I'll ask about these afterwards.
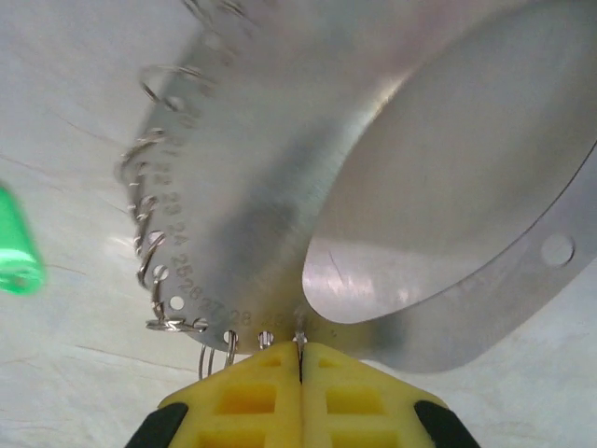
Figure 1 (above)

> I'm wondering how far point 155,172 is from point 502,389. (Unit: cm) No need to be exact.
Looks like 16 centimetres.
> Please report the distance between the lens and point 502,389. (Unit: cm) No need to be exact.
15 centimetres from the camera.
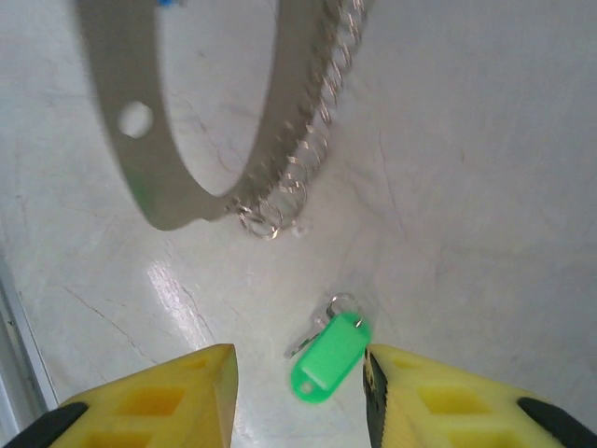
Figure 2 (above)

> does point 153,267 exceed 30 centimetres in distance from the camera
no
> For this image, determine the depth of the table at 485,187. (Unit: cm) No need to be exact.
About 18 centimetres from the camera.
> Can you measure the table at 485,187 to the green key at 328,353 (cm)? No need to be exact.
It's about 11 centimetres.
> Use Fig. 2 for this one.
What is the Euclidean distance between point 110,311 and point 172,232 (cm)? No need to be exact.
Somewhere around 6 centimetres.
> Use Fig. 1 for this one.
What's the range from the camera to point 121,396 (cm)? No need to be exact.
That's 17 centimetres.
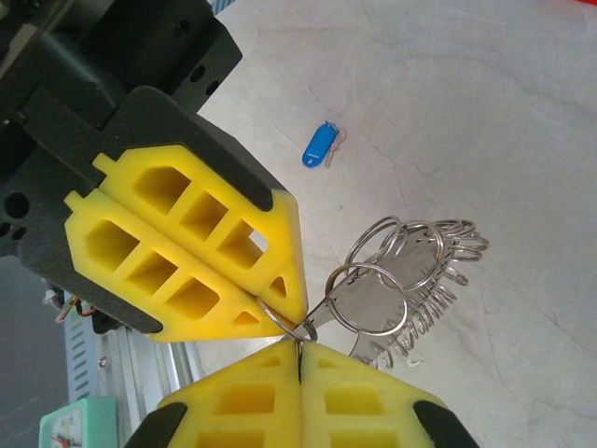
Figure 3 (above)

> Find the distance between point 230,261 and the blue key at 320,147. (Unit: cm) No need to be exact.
Around 27 centimetres.
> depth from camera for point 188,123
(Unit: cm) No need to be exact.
It's roughly 8 centimetres from the lens.
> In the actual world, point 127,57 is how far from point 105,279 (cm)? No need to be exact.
6 centimetres or so.
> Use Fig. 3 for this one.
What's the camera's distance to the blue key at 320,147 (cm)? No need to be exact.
It's about 35 centimetres away.
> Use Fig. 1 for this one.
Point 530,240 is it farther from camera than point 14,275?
no
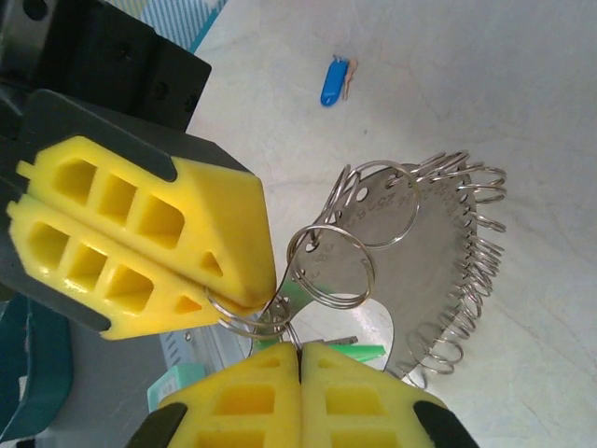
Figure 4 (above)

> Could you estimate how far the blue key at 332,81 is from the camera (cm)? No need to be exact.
Roughly 34 centimetres from the viewpoint.
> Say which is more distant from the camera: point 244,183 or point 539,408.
It would be point 539,408.
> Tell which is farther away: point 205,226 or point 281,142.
Point 281,142 is further away.
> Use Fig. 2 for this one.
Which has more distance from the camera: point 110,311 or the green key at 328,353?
Point 110,311, by depth.
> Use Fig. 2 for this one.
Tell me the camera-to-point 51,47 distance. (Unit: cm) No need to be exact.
Roughly 26 centimetres.
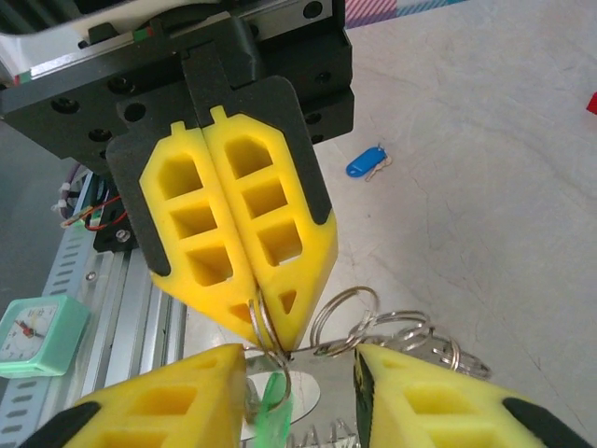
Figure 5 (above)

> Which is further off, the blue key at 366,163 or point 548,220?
The farther one is the blue key at 366,163.
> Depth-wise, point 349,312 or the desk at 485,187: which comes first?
That's point 349,312.
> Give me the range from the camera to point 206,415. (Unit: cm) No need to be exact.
Close to 6 centimetres.
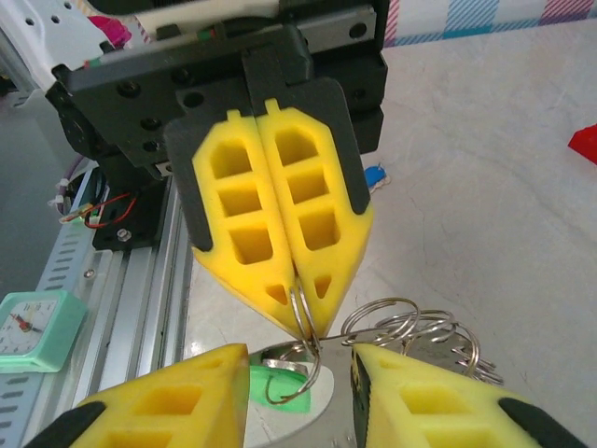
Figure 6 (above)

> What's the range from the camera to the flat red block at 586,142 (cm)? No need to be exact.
Close to 39 centimetres.
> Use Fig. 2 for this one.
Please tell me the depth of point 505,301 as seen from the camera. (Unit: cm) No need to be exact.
Somewhere near 17 centimetres.
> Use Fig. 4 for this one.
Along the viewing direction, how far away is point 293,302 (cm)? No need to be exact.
11 centimetres or so.
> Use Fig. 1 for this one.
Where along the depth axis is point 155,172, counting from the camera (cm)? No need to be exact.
Maybe 13 centimetres.
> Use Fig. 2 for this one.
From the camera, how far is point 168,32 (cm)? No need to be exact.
I'd estimate 25 centimetres.
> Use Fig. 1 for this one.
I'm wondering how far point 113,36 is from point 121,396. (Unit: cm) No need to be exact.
Around 15 centimetres.
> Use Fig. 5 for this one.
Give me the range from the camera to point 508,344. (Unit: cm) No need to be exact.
25 centimetres.
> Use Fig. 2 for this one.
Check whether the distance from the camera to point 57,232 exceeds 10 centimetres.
yes
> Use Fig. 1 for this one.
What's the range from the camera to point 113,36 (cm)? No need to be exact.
12 centimetres, roughly.
